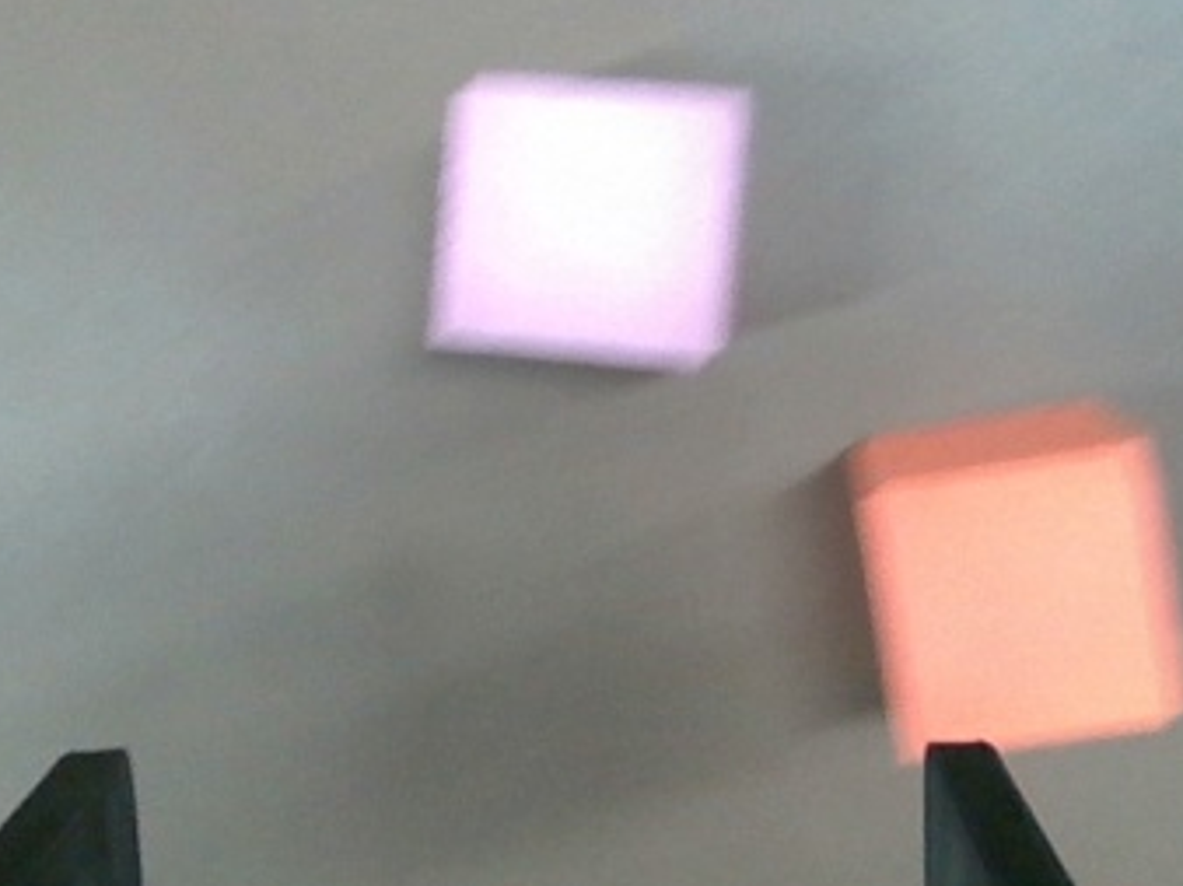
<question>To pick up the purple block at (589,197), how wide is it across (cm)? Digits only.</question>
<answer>6.6</answer>
